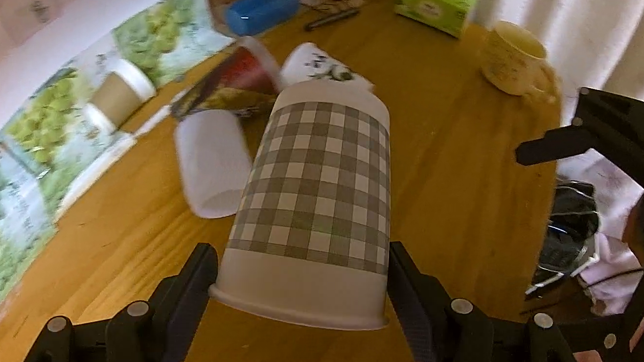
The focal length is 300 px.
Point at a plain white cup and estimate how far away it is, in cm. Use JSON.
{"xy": [215, 164], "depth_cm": 24.2}
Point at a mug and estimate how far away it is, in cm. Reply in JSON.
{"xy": [514, 65], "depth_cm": 30.4}
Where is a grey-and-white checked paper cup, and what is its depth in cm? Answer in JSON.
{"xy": [305, 257], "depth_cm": 8.0}
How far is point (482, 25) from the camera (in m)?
0.460
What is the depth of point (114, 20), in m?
0.296
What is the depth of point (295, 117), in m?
0.104
